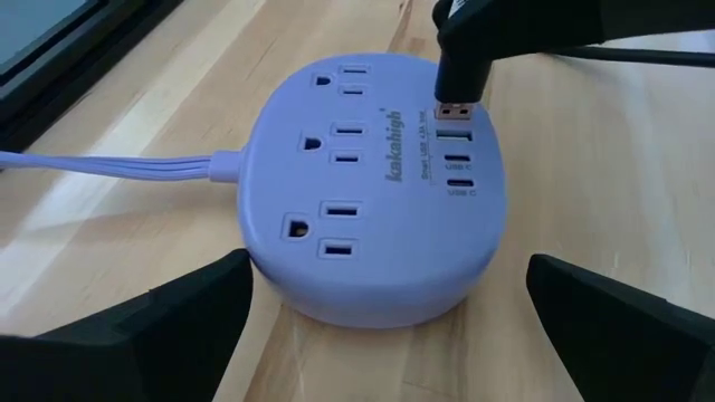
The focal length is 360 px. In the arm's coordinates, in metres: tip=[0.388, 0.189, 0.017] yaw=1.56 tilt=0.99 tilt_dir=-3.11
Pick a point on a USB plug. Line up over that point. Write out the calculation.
USB plug: pixel (454, 112)
Spot straight below the gripper: (393, 268)
Offset right in the image ≈ 0.023 m
Offset up in the image ≈ 0.046 m
Image right, in the arm's axes = (cos(yaw), sin(yaw)) = (cos(1.56), sin(1.56)) = (0.011, 1.000)
Image up, in the arm's axes = (-sin(yaw), cos(yaw)) = (-1.000, 0.011)
Move = offset right * image right + offset up * image up = 0.023 * (0.011, 1.000) + 0.046 * (-1.000, 0.011) = (-0.046, 0.024) m
Target = tip + move = (0.388, 0.189) + (-0.046, 0.024) = (0.342, 0.213) m
Length of the move = sqrt((-0.046)^2 + 0.024^2) = 0.052 m
Already lined up (within 0.02 m)? 0.052 >= 0.02, so no
